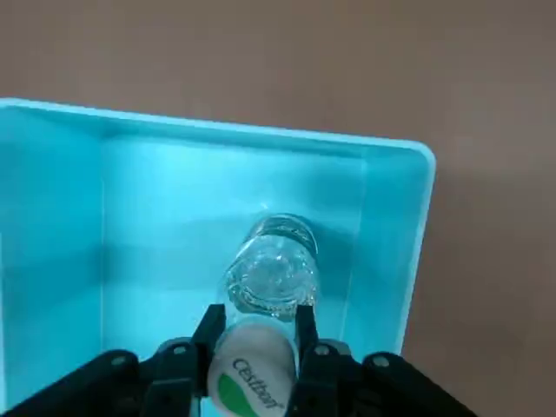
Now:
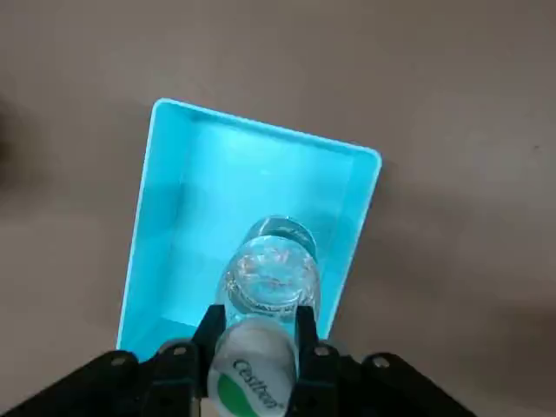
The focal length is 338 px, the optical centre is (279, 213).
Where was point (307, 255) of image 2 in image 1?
moved
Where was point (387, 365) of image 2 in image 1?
on the gripper
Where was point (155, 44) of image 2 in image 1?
[23, 22]
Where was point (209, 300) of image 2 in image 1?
hidden
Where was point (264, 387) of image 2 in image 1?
moved
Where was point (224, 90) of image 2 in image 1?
[148, 83]
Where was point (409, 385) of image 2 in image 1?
on the gripper
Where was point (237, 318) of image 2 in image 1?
moved
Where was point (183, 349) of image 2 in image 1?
on the gripper
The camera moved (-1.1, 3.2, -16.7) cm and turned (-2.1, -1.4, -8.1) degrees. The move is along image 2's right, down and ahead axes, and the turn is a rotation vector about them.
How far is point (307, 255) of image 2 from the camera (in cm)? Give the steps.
Same point in image 1: it moved, so can't triangulate
Depth ≈ 20.4 cm
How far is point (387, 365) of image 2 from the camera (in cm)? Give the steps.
Same point in image 1: it moves with the camera, so can't triangulate
Depth ≈ 9.9 cm
